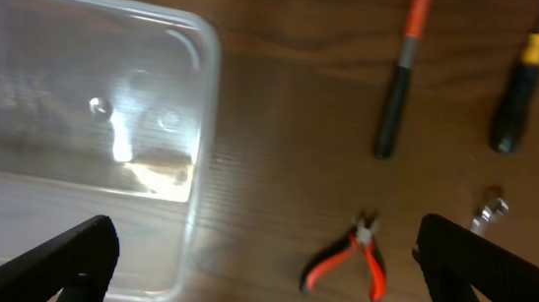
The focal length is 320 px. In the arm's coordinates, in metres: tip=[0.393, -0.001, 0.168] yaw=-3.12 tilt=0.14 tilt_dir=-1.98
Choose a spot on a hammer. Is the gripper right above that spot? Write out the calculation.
Hammer: pixel (394, 114)
Where the gripper would land: (249, 101)
Gap right in the image: about 0.122 m
Gap up in the image: about -0.010 m
Image right, in the arm's axes = (cos(yaw), sin(yaw)) = (cos(-3.12), sin(-3.12)) = (-1.000, -0.022)
Image up, in the arm's axes = (-sin(yaw), cos(yaw)) = (0.022, -1.000)
Move = gap right * image right + gap up * image up = 0.122 * (-1.000, -0.022) + (-0.010) * (0.022, -1.000) = (-0.122, 0.007) m
Goal = tip + move = (0.393, -0.001) + (-0.122, 0.007) = (0.271, 0.006) m
Distance to move = sqrt((-0.122)^2 + 0.007^2) = 0.122 m
Lined up (within 0.02 m)? 0.122 >= 0.02, so no
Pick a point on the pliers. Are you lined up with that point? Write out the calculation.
Pliers: pixel (359, 239)
Where the gripper would land: (249, 101)
Gap right in the image: about 0.104 m
Gap up in the image: about -0.135 m
Image right, in the arm's axes = (cos(yaw), sin(yaw)) = (cos(-3.12), sin(-3.12)) = (-1.000, -0.022)
Image up, in the arm's axes = (-sin(yaw), cos(yaw)) = (0.022, -1.000)
Move = gap right * image right + gap up * image up = 0.104 * (-1.000, -0.022) + (-0.135) * (0.022, -1.000) = (-0.107, 0.133) m
Goal = tip + move = (0.393, -0.001) + (-0.107, 0.133) = (0.286, 0.132) m
Distance to move = sqrt((-0.107)^2 + 0.133^2) = 0.171 m
Lined up (within 0.02 m)? 0.171 >= 0.02, so no
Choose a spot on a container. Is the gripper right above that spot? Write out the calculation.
Container: pixel (83, 69)
Where the gripper would land: (249, 101)
Gap right in the image: about -0.133 m
Gap up in the image: about 0.028 m
Image right, in the arm's axes = (cos(yaw), sin(yaw)) = (cos(-3.12), sin(-3.12)) = (-1.000, -0.022)
Image up, in the arm's axes = (-sin(yaw), cos(yaw)) = (0.022, -1.000)
Move = gap right * image right + gap up * image up = -0.133 * (-1.000, -0.022) + 0.028 * (0.022, -1.000) = (0.134, -0.025) m
Goal = tip + move = (0.393, -0.001) + (0.134, -0.025) = (0.527, -0.026) m
Distance to move = sqrt(0.134^2 + (-0.025)^2) = 0.136 m
Lined up (within 0.02 m)? 0.136 >= 0.02, so no
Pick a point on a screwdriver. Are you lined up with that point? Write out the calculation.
Screwdriver: pixel (512, 113)
Where the gripper would land: (249, 101)
Gap right in the image: about 0.218 m
Gap up in the image: about -0.008 m
Image right, in the arm's axes = (cos(yaw), sin(yaw)) = (cos(-3.12), sin(-3.12)) = (-1.000, -0.022)
Image up, in the arm's axes = (-sin(yaw), cos(yaw)) = (0.022, -1.000)
Move = gap right * image right + gap up * image up = 0.218 * (-1.000, -0.022) + (-0.008) * (0.022, -1.000) = (-0.218, 0.003) m
Goal = tip + move = (0.393, -0.001) + (-0.218, 0.003) = (0.175, 0.002) m
Distance to move = sqrt((-0.218)^2 + 0.003^2) = 0.218 m
Lined up (within 0.02 m)? 0.218 >= 0.02, so no
